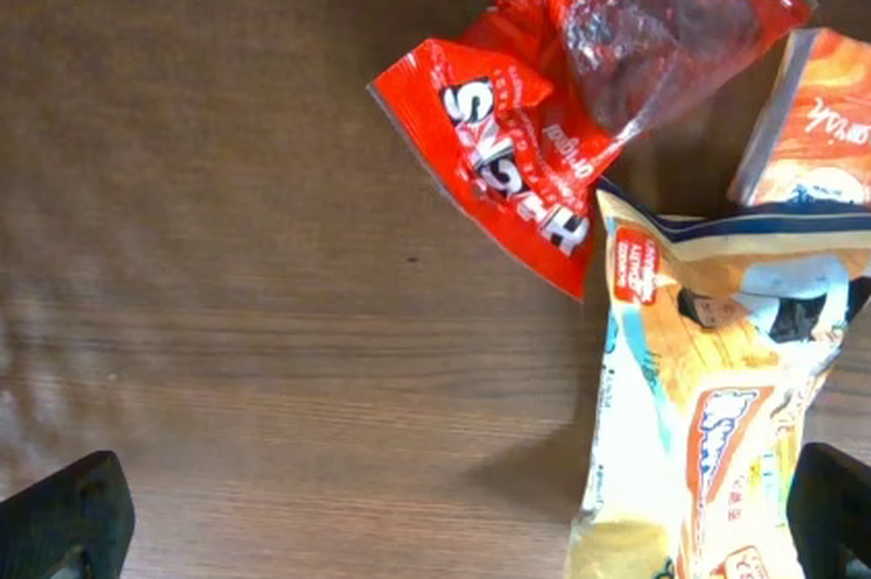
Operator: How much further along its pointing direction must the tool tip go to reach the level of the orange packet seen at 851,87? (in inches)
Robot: About 7.3 inches.
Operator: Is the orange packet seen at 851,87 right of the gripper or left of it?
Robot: Right.
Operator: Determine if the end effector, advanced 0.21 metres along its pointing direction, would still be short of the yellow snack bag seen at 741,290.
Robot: No.
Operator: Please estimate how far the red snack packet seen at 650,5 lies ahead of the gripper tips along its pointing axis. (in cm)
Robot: About 18.5 centimetres.
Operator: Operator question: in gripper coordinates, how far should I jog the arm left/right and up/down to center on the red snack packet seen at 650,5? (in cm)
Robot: 6.7 centimetres right, 4.5 centimetres up.
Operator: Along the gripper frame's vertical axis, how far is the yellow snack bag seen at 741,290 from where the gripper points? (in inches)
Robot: 2.0 inches down.
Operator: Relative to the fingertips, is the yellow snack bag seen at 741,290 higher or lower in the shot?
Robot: Higher.
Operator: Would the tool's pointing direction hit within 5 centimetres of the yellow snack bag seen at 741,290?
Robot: No.
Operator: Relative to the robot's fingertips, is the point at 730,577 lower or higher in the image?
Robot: Lower.
